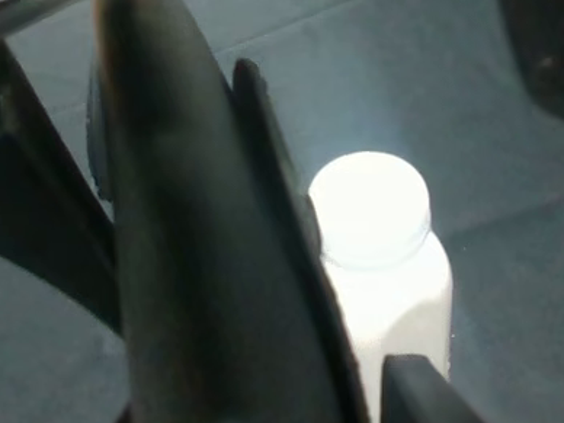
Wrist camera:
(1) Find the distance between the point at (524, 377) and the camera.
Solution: 16.3in
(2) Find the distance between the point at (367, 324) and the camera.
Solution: 12.2in
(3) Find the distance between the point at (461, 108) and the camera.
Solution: 20.9in
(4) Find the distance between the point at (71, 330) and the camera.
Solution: 17.5in
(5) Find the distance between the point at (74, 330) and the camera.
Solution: 17.5in
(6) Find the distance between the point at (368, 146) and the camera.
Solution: 20.2in
